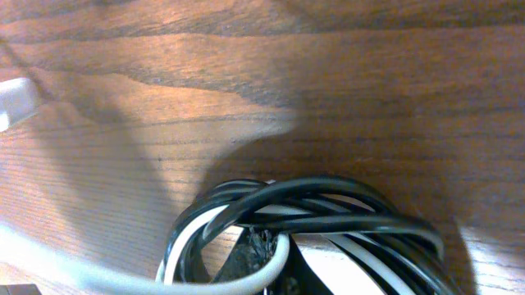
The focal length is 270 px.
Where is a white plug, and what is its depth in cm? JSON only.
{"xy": [12, 103], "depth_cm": 13.3}
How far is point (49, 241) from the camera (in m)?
0.190
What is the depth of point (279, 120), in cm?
8.2
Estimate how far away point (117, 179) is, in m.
0.128
